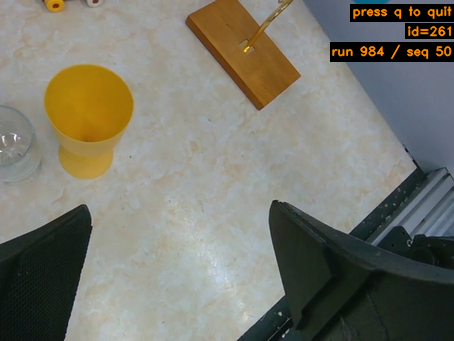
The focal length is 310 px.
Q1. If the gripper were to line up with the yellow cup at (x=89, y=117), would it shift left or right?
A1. Left, that's it.

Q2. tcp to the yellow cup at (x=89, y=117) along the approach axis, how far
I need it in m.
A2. About 0.204 metres, forward only.

